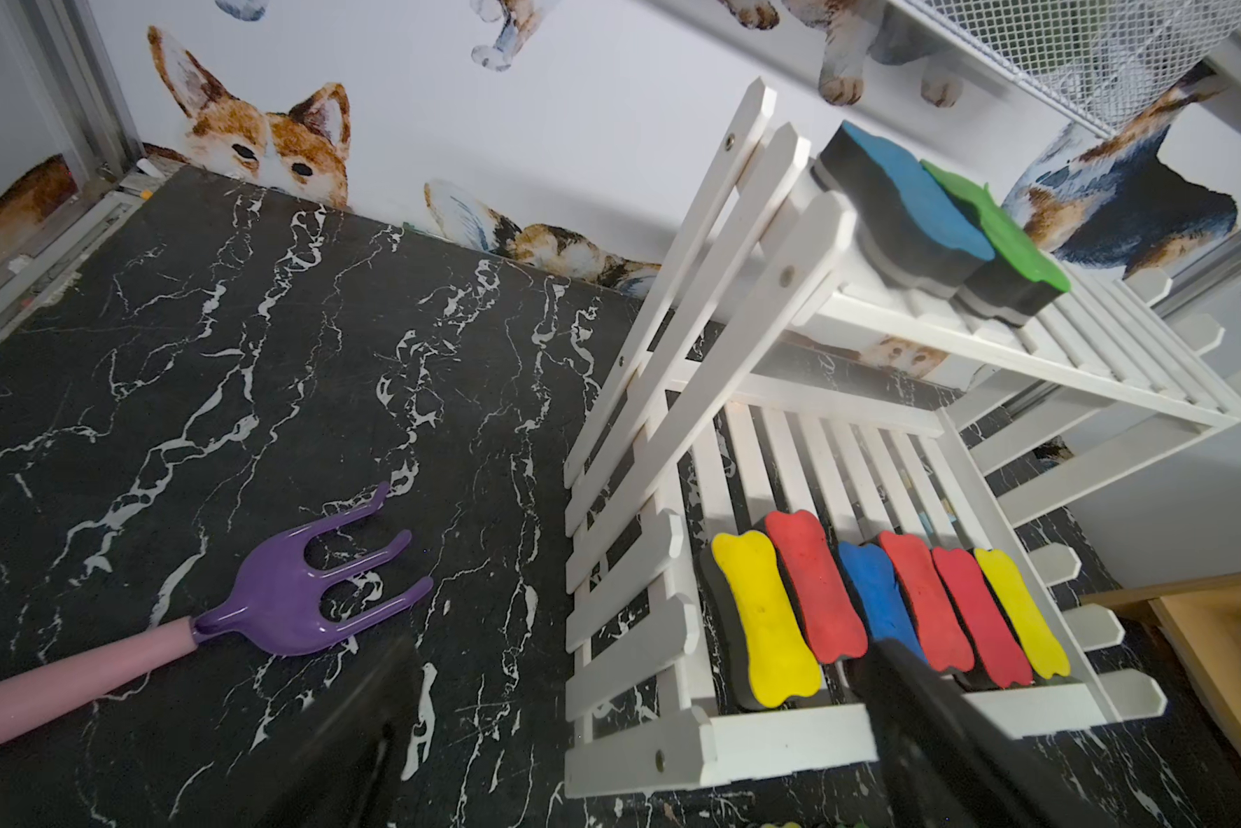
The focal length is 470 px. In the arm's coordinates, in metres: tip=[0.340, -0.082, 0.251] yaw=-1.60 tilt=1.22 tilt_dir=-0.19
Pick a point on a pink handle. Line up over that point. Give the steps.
Pink handle: at (103, 669)
Going straight down, the gripper lands at: (477, 775)
Gap right in the image ≈ -0.182 m
Gap up in the image ≈ 0.032 m
Image right, in the arm's axes = (cos(yaw), sin(yaw)) = (cos(-1.60), sin(-1.60)) = (-0.029, -1.000)
Image up, in the arm's axes = (-sin(yaw), cos(yaw)) = (1.000, -0.029)
Move = gap right · image right + gap up · image up = -0.182 · (-0.029, -1.000) + 0.032 · (1.000, -0.029) = (0.037, 0.181) m
Target = tip + move = (0.340, -0.082) + (0.037, 0.181) = (0.377, 0.099) m
Distance to move = √(0.037² + 0.181²) = 0.185 m
Already lined up (within 0.02 m)? 0.185 ≥ 0.02, so no
